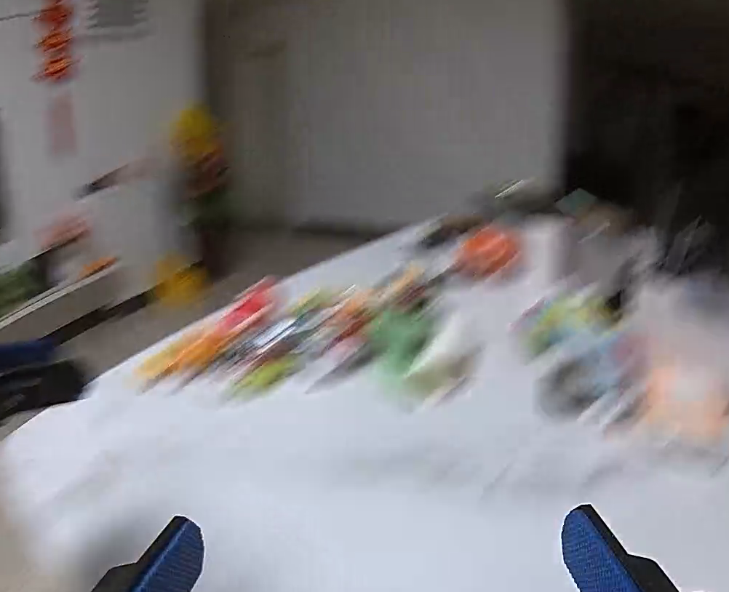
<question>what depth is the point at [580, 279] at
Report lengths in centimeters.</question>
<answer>I'd estimate 70.8 centimeters.</answer>
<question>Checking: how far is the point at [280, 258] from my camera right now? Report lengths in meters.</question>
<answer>Roughly 3.516 meters.</answer>
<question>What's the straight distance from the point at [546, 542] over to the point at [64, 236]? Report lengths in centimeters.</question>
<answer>approx 279.8 centimeters</answer>
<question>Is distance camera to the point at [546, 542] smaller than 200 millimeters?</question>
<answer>No</answer>
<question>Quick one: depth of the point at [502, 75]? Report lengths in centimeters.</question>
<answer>Around 288.6 centimeters.</answer>
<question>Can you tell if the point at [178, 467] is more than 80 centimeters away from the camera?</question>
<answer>No</answer>
